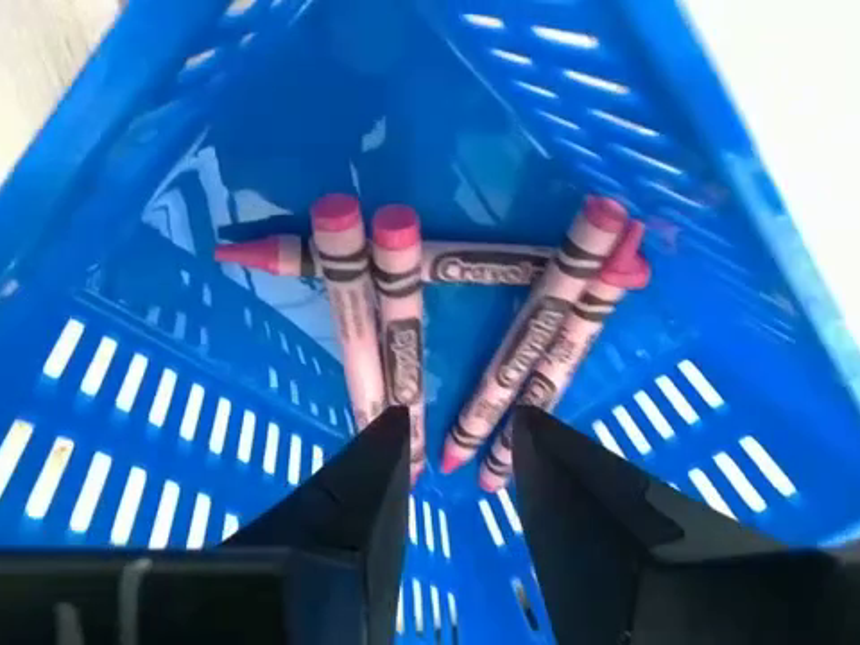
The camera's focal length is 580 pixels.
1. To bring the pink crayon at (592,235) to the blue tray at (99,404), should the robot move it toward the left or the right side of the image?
left
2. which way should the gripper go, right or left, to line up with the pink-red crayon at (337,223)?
left
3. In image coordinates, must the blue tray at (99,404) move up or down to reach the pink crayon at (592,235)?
up
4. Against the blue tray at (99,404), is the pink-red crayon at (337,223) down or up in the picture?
up
